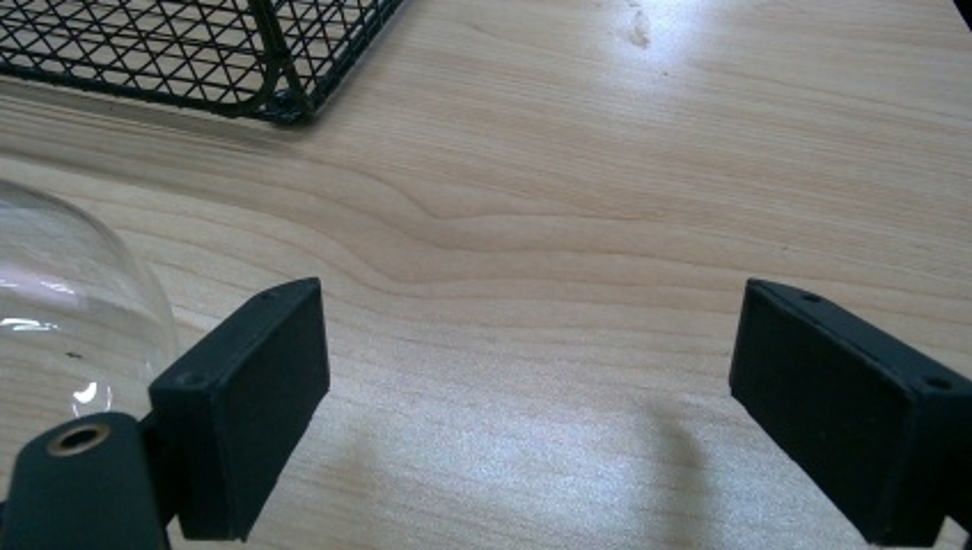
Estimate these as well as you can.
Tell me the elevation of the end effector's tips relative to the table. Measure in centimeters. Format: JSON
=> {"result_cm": 1.7}
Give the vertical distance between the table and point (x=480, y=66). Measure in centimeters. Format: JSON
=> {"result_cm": 0.0}
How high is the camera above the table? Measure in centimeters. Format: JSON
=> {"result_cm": 11.1}
